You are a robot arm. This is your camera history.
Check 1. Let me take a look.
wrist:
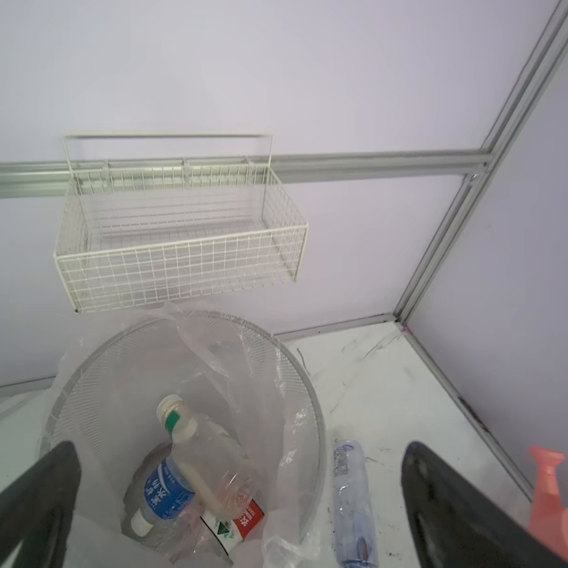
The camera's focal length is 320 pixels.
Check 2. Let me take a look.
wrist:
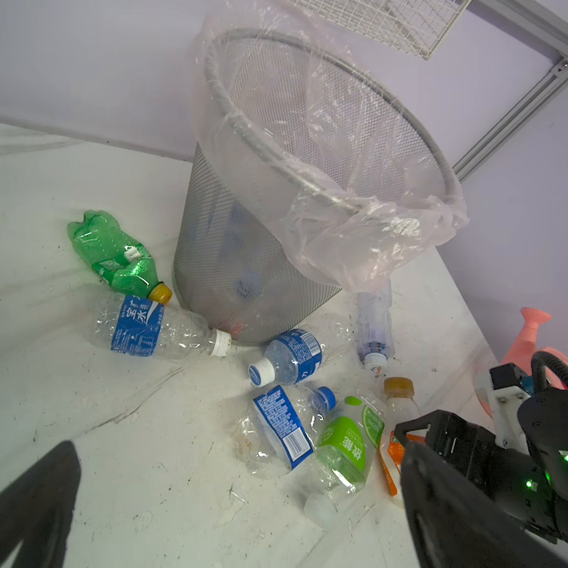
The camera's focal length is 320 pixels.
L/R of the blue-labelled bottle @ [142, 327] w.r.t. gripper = left
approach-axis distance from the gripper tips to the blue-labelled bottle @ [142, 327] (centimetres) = 23.7
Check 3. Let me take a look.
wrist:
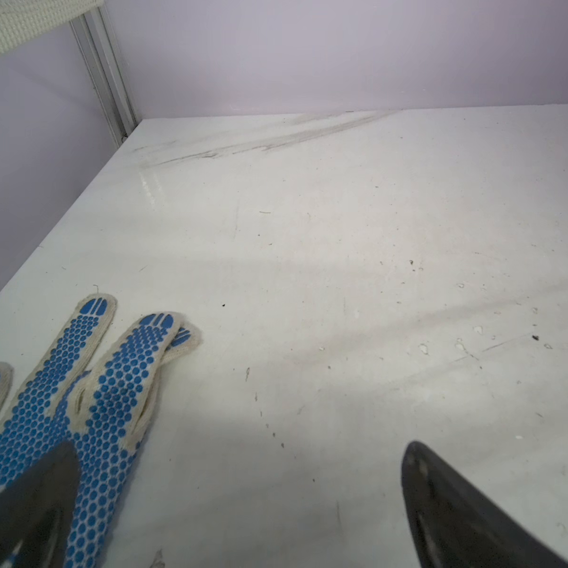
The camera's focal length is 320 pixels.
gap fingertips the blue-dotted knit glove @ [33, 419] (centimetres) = 13.6
